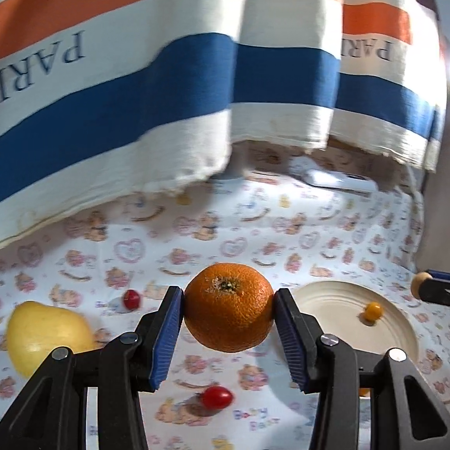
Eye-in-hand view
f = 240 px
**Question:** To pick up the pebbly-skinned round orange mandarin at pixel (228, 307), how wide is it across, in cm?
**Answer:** 4 cm

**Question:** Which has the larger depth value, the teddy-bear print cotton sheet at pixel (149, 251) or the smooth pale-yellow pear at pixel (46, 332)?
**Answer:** the teddy-bear print cotton sheet

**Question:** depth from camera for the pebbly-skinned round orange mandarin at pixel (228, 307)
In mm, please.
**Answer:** 105 mm

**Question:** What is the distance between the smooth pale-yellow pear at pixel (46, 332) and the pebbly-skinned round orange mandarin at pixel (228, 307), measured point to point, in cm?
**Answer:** 15 cm

